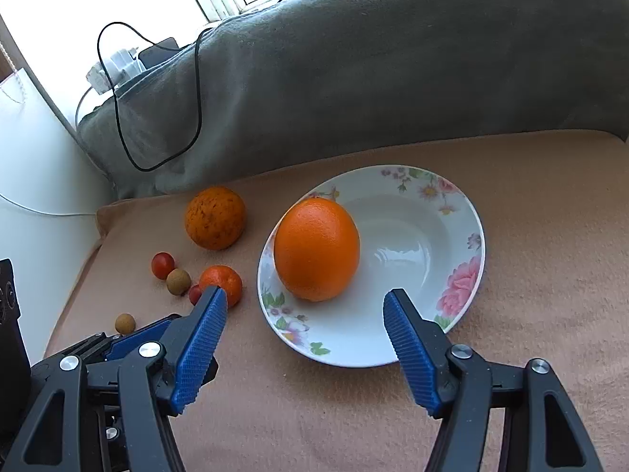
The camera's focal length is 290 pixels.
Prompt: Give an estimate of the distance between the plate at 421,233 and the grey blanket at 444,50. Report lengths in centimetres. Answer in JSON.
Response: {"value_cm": 16.0}

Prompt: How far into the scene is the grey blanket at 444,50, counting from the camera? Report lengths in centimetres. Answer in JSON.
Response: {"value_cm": 20.1}

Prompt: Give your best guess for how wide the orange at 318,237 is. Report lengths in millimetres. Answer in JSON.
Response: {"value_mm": 63}

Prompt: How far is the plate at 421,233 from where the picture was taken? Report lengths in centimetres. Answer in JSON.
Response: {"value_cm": 22.6}

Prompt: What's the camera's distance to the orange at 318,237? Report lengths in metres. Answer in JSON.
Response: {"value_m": 0.202}

